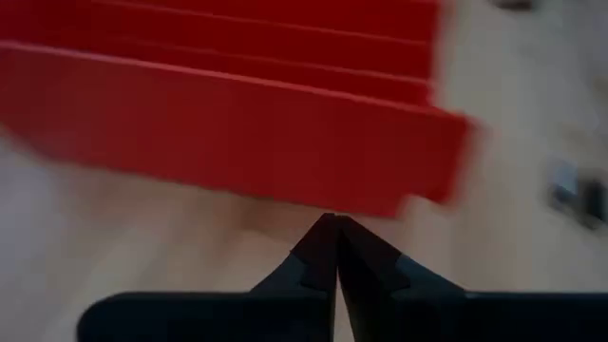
Query: Please estimate how far the point at x=515, y=239 lies from the point at x=553, y=101. (Unit: centimeters) Round it.
Result: 18 cm.
Query: What distance separates the point at x=509, y=83 from the point at x=57, y=287, in centimeters? Round it.
Result: 40 cm.
Query: Give me the depth of the point at x=553, y=101. (Unit: centimeters) Round it.
Result: 29 cm.
Query: Of the point at x=57, y=287 and the point at x=515, y=239, which has the smaller depth?
Result: The point at x=57, y=287.
